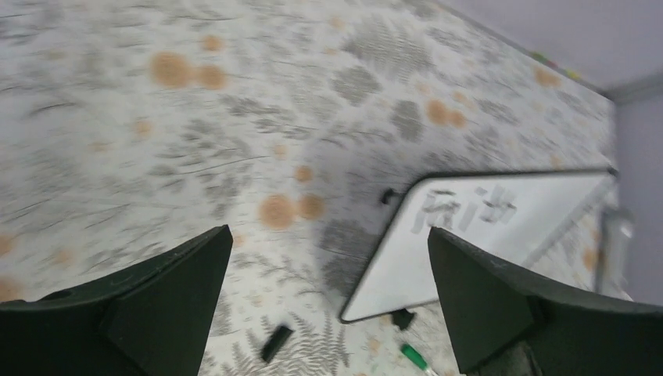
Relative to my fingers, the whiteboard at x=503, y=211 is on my right.
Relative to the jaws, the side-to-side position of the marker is 4 inches to the right.
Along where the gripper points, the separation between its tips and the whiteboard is 5 inches.
